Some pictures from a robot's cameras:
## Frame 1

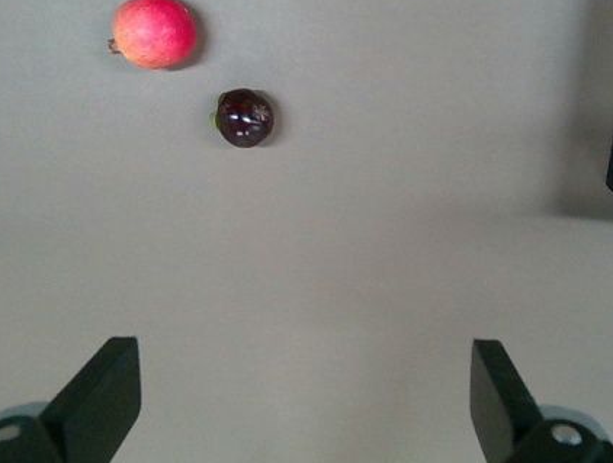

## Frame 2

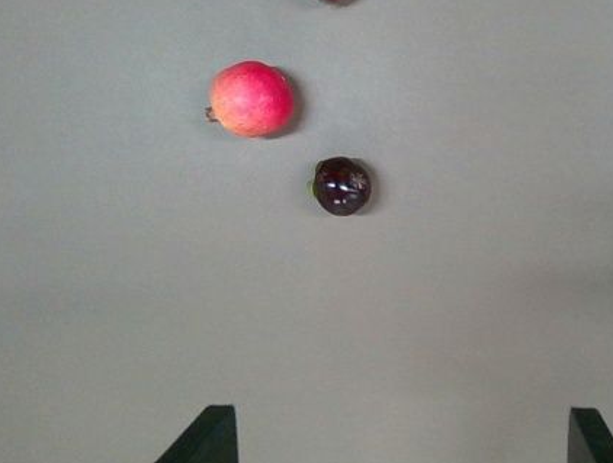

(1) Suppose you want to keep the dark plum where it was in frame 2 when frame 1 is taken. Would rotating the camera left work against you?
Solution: no
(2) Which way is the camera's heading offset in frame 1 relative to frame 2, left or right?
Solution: right
